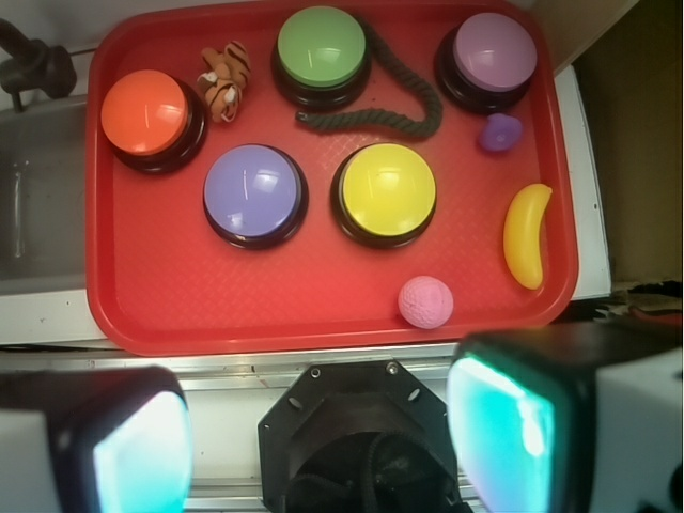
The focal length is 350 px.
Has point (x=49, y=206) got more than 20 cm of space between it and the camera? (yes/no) yes
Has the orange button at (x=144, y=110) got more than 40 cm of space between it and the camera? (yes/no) no
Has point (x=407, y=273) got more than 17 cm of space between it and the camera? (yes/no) yes
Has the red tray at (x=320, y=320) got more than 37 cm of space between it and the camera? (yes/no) no
